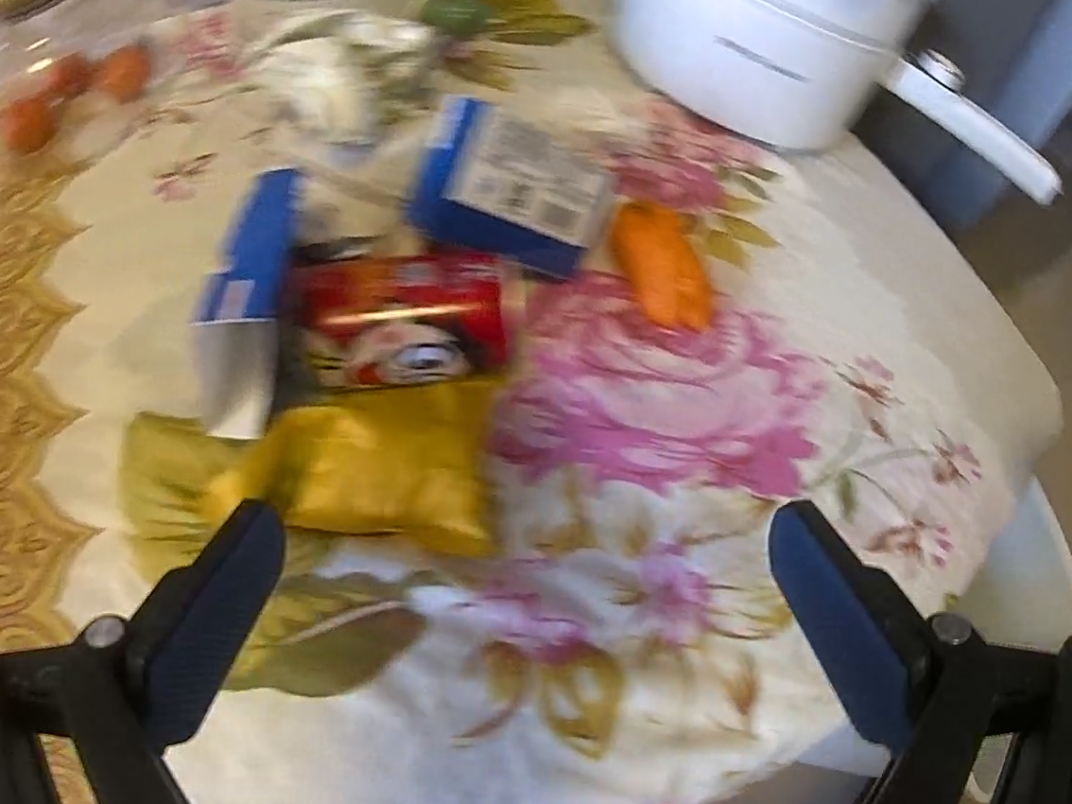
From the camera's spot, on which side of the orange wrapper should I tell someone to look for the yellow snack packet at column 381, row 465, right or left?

left

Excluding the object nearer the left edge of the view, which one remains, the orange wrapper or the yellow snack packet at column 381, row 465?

the orange wrapper

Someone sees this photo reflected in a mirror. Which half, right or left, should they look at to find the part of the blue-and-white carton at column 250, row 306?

right

